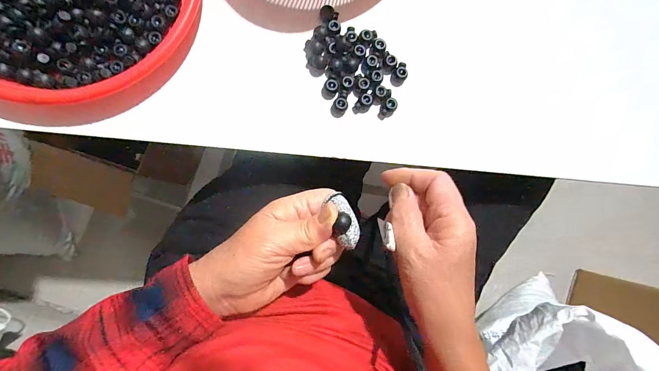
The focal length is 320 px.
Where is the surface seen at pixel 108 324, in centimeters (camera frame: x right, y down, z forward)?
(-16.5, 10.4, 24.2)

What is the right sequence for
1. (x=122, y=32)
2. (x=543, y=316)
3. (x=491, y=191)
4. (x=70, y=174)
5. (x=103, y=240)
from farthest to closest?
(x=103, y=240) → (x=70, y=174) → (x=543, y=316) → (x=491, y=191) → (x=122, y=32)

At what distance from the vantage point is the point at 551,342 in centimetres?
50.4

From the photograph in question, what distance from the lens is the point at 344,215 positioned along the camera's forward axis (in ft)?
0.80

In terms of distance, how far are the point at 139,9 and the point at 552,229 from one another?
1.08 meters

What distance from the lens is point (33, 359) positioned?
0.24 m

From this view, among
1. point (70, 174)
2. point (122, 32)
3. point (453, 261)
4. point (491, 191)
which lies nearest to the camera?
point (453, 261)

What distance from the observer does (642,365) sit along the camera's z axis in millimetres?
439

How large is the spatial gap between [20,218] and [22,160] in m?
0.12

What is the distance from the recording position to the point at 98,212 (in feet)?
2.57

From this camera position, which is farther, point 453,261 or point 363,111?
point 363,111

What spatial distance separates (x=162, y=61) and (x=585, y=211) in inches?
41.68

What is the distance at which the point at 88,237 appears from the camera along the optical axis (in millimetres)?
780

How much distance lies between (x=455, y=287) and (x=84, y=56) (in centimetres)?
37.1

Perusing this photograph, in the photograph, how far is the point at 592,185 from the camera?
2.855 feet

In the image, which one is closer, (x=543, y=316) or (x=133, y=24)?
(x=133, y=24)

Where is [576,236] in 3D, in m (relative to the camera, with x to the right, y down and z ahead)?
(0.684, 0.142, 0.899)

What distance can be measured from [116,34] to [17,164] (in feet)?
1.72

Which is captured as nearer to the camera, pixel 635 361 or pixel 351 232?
pixel 351 232

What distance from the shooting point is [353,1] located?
34.1cm

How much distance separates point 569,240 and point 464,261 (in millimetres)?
888

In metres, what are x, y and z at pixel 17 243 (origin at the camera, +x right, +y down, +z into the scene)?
(-0.640, 0.119, 0.667)

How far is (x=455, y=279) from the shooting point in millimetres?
230
